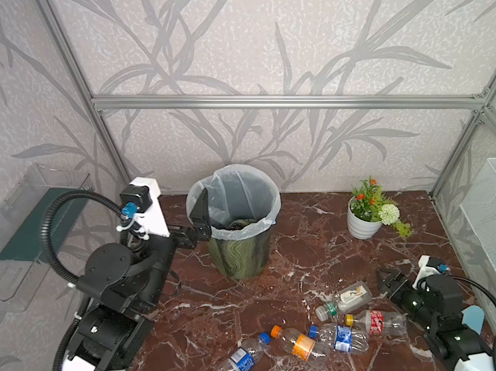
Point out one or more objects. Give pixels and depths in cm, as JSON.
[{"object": "white pot with artificial flowers", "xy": [369, 207], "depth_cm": 99.5}]
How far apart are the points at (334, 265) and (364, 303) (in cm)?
15.2
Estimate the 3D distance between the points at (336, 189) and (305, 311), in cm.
54.2
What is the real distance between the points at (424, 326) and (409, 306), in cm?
5.1
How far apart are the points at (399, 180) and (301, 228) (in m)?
0.45
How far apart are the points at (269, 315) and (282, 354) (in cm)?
11.7
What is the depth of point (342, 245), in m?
1.08
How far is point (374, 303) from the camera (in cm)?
94.6
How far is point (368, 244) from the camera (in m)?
1.08
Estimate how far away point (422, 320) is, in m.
0.66
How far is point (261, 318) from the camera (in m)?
0.92
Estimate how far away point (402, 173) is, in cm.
121.5
